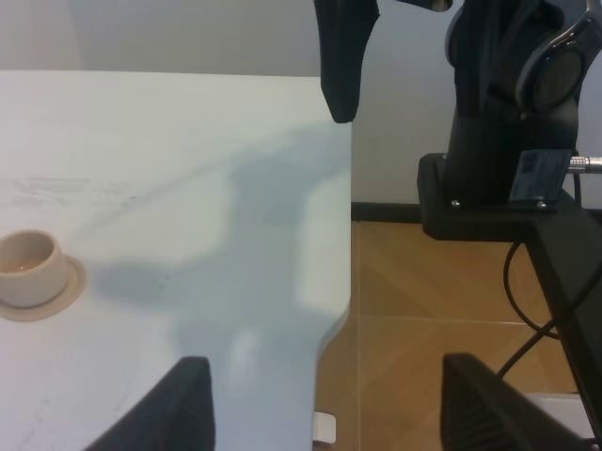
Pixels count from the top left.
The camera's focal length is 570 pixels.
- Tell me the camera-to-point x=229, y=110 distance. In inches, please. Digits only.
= 26.0
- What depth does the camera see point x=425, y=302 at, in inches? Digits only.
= 54.1
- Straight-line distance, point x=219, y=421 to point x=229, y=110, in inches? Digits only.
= 15.3
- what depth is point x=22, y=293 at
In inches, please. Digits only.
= 16.6
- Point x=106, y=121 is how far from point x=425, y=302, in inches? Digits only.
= 37.2
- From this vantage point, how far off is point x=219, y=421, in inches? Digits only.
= 14.8
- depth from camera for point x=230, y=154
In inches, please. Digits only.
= 23.5
